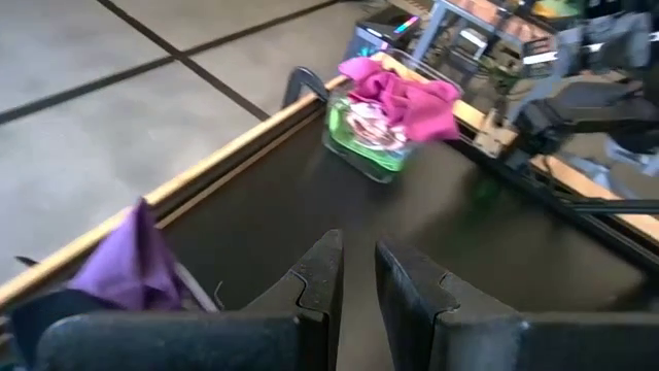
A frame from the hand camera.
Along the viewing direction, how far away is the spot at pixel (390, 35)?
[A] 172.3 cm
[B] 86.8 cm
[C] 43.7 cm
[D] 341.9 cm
A
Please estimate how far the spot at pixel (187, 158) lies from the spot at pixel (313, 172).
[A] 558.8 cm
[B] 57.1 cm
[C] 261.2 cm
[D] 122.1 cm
D
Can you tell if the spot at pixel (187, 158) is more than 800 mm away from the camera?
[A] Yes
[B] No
A
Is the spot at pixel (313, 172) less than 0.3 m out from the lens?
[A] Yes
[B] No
B
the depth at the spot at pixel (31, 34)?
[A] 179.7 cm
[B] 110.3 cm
A
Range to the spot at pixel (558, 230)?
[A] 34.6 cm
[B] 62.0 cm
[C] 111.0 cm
B
